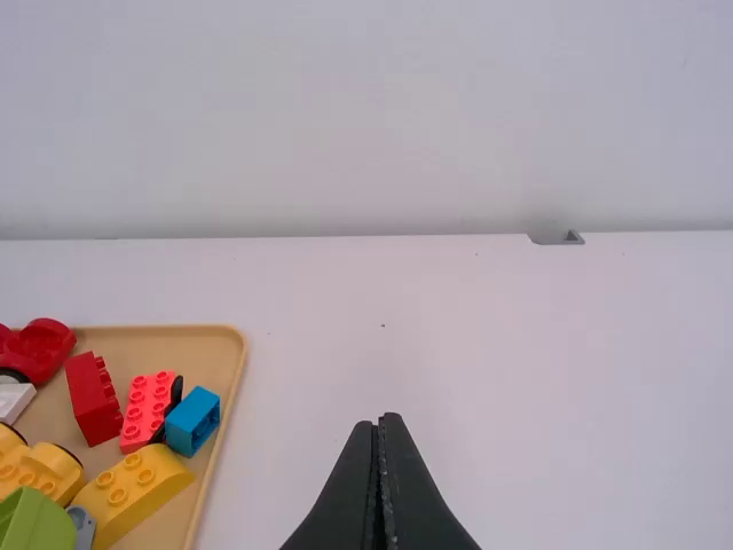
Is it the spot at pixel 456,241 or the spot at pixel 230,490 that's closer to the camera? The closer one is the spot at pixel 230,490.
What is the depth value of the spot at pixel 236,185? Close to 21.7 inches.
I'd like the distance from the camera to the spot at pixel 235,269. Roughly 19.3 inches from the viewpoint.
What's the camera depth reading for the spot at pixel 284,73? Close to 19.2 inches.
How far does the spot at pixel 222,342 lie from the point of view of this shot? It's about 15.1 inches away.
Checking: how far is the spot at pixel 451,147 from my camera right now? It's 21.3 inches away.
